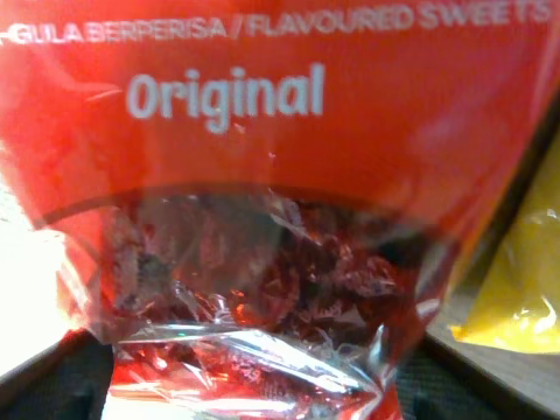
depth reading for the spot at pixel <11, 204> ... 0.107 m
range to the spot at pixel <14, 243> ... 0.114 m
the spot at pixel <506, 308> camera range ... 0.089 m
